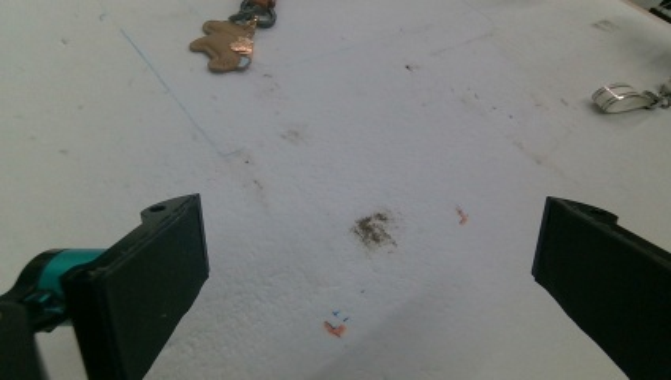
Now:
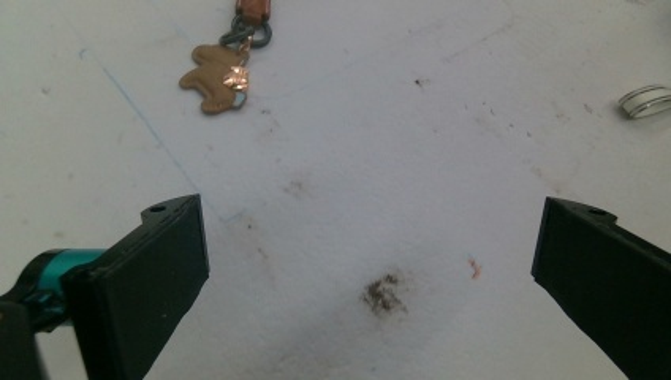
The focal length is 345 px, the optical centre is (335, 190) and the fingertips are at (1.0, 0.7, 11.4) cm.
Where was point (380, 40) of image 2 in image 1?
[374, 33]
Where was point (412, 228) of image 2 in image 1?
[401, 178]
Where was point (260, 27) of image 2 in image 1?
[265, 12]
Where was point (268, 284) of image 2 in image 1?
[261, 210]
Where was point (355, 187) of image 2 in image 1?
[348, 140]
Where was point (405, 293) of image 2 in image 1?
[395, 230]
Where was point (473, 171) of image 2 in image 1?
[460, 139]
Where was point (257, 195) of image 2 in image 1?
[255, 138]
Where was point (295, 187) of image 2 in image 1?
[292, 135]
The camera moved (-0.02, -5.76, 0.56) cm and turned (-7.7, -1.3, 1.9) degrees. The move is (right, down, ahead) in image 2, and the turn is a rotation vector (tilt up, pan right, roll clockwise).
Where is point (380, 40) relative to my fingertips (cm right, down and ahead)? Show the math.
In image 1: (374, 33)
Lens distortion: small
Without the rotation = (374, 33) rotated by (7.7, 1.3, -1.9) degrees = (379, -29)
Parallax in y = -29 − 40 = -69 px
Pixels from centre = -29 − 190 = -219 px
Depth = (focal length × move down − pixels from centre × move ahead) / parallax = (345 × (-5.76) − (-219) × 0.56) / (-69) = (-1987.2 − (-122.64)) / (-69) = -1864.56 / (-69) = 27.0 cm
Right of the camera = (x − centre x) × depth / focal length = (380 − 335) × 27.0 / 345 = 3.5 cm
Down from the camera = (y − centre y) × depth / focal length = (40 − 190) × 27.0 / 345 = -11.7 cm
Offset = (right, down, depth) − fingertips = (3.5, -11.7, 27.0) − (1.0, 0.7, 11.4) = (2.5, -12.4, 15.6) cm
If I closed now, would that point be between the fingertips? no
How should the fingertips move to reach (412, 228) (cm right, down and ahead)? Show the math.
In image 1: (401, 178)
Lens distortion: small
Without the rotation = (401, 178) rotated by (7.7, 1.3, -1.9) degrees = (409, 129)
Parallax in y = 129 − 228 = -99 px
Pixels from centre = 129 − 190 = -61 px
Depth = (focal length × move down − pixels from centre × move ahead) / parallax = (345 × (-5.76) − (-61) × 0.56) / (-99) = (-1987.2 − (-34.16)) / (-99) = -1953.04 / (-99) = 19.7 cm
Right of the camera = (x − centre x) × depth / focal length = (412 − 335) × 19.7 / 345 = 4.4 cm
Down from the camera = (y − centre y) × depth / focal length = (228 − 190) × 19.7 / 345 = 2.2 cm
Offset = (right, down, depth) − fingertips = (4.4, 2.2, 19.7) − (1.0, 0.7, 11.4) = (3.4, 1.5, 8.3) cm
If I closed now, would that point be between the fingertips? no
